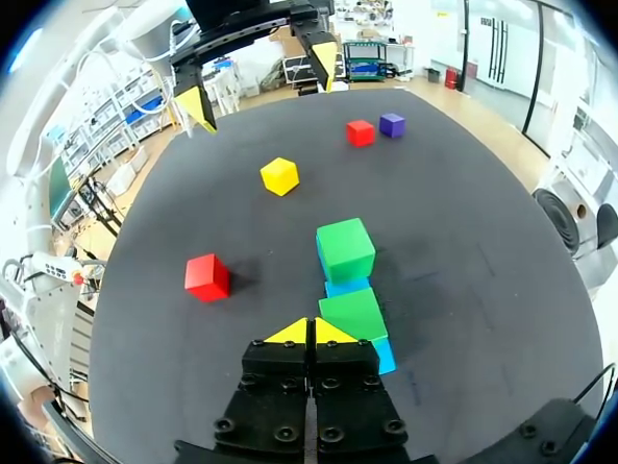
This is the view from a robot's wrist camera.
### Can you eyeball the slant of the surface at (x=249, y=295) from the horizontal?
Approximately 0 degrees.

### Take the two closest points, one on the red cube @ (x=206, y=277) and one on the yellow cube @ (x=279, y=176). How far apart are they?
Approximately 0.108 m.

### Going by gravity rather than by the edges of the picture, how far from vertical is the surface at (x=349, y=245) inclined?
Approximately 88 degrees.

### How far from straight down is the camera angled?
Approximately 39 degrees.

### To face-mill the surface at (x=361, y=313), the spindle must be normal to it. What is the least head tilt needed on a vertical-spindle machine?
Approximately 2 degrees.

